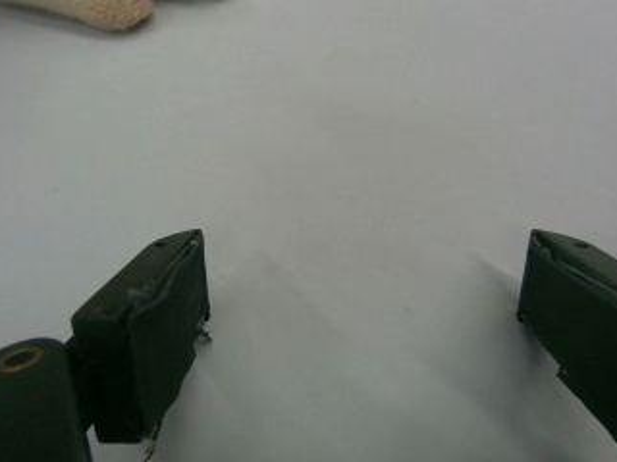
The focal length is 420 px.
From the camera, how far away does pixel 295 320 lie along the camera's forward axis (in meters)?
0.104

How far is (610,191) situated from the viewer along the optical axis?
0.387ft

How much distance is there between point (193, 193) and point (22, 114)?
70mm

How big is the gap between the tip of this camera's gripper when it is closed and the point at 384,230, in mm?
10

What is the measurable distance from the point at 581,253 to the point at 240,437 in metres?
0.079

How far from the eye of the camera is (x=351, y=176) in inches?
4.91

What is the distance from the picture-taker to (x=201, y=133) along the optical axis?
5.34 inches

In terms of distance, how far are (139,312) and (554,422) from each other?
89 millimetres

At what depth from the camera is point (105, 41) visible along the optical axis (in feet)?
0.526

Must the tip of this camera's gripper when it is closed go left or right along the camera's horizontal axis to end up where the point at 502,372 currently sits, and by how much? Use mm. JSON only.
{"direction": "right", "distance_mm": 31}

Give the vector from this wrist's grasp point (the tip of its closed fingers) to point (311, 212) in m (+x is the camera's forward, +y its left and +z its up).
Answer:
(0.007, 0.013, 0.012)

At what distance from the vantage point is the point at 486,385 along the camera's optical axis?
94 millimetres

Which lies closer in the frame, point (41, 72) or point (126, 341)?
point (126, 341)

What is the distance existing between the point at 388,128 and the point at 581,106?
0.218 feet

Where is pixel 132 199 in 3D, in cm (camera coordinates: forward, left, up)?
(12.4, 5.1, 0.9)

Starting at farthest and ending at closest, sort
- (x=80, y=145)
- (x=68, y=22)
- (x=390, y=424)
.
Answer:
1. (x=68, y=22)
2. (x=80, y=145)
3. (x=390, y=424)

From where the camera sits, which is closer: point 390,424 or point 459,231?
point 390,424

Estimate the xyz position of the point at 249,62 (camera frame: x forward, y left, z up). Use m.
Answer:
(0.152, 0.021, 0.061)

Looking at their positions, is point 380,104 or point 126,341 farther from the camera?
point 380,104

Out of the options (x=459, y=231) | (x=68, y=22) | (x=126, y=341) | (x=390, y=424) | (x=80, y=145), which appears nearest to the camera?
(x=126, y=341)

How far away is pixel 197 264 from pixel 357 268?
1.69 inches

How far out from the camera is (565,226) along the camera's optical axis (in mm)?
113

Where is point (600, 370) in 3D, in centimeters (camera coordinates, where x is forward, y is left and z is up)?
(6.3, -4.6, -2.2)

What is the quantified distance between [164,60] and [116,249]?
7.6cm

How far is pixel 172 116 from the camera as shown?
14.0cm

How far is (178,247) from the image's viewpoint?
0.081 m

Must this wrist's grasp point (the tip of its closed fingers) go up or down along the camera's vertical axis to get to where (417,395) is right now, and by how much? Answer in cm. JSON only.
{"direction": "down", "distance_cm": 3.1}
